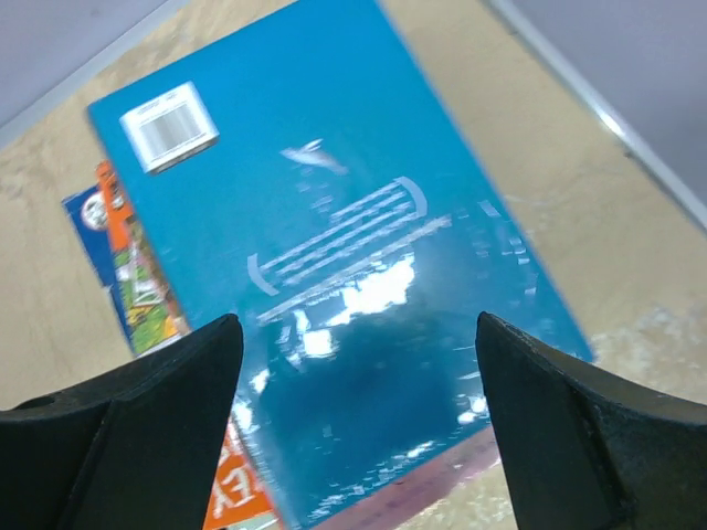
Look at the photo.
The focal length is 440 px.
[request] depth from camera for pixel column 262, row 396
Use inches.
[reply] From where the picture was taken, pixel column 262, row 396 is about 7.1 in away.
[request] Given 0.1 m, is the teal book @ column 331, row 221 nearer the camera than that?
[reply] Nope.
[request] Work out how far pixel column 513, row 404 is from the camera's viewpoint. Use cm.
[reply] From where the picture was taken, pixel column 513, row 404 is about 11.4 cm away.
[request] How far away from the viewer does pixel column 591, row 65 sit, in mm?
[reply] From the lens, pixel column 591, row 65 is about 294 mm away.
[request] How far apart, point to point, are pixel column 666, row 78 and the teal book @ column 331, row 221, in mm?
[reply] Measured point to point, pixel column 666, row 78 and the teal book @ column 331, row 221 are 233 mm apart.
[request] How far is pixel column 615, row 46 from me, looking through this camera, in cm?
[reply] From the viewpoint of this photo, pixel column 615, row 46 is 27.6 cm away.
